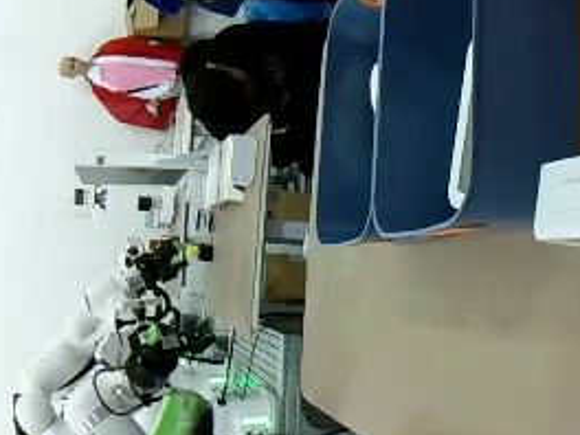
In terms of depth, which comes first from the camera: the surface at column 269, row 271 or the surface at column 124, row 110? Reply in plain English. Should be the surface at column 269, row 271.
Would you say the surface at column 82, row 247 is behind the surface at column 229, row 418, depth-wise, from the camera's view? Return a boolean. true
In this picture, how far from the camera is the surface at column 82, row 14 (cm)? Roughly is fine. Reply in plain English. 561 cm or so.
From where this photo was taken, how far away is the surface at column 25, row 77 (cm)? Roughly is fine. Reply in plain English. Roughly 548 cm.
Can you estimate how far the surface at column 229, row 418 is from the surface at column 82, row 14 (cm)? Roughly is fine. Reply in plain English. I'd say 398 cm.
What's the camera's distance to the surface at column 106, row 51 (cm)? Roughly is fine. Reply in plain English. Depth: 494 cm.
